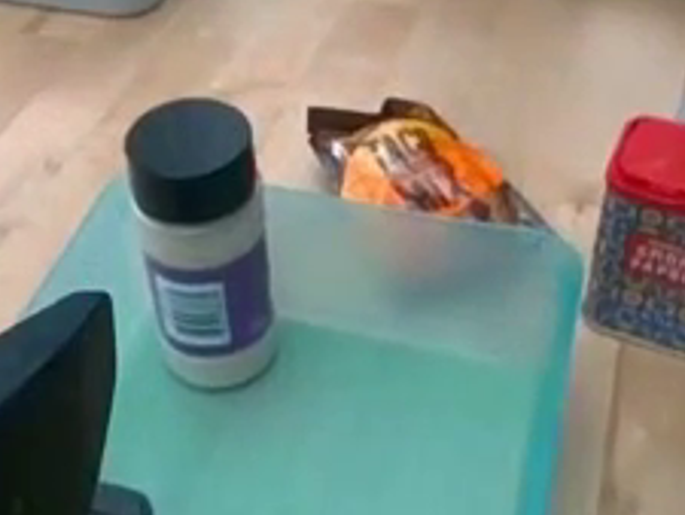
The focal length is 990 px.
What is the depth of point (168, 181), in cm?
32.5
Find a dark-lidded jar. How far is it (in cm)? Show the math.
Pixel: (202, 242)
Opposite edges: (140, 256), (266, 231)
Span in pixels = √((266 - 140)² + (256 - 231)²) = 128 px
Actual span ≈ 4.5 cm
Distance = focal length · actual span / span in pixels = 990 · 4.5 / 128 = 34.8 cm
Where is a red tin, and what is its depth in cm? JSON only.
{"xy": [680, 239], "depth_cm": 36.3}
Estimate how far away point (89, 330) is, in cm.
9.8
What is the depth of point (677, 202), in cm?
35.5
